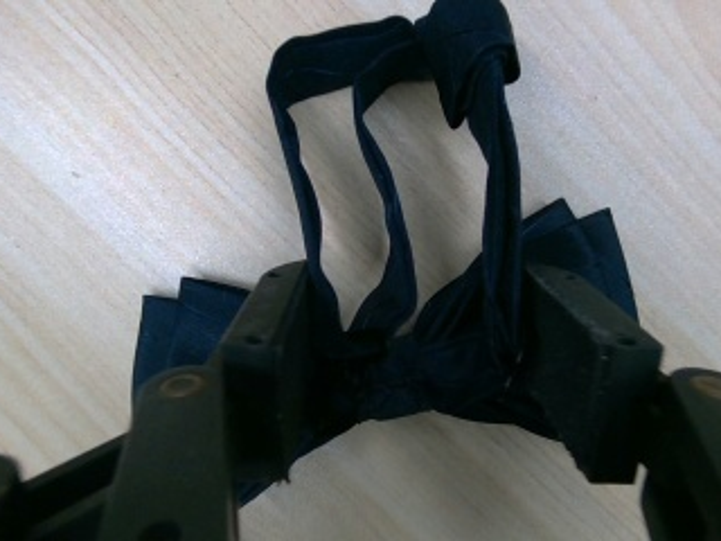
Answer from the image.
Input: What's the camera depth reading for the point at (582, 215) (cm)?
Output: 10.7
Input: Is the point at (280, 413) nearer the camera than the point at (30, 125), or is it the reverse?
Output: point at (280, 413)
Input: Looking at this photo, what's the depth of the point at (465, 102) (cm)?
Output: 8.7
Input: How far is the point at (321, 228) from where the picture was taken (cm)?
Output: 11.5
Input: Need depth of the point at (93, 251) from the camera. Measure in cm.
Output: 11.8
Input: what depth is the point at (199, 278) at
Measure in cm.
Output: 11.4
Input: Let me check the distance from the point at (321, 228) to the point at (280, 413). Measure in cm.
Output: 5.4
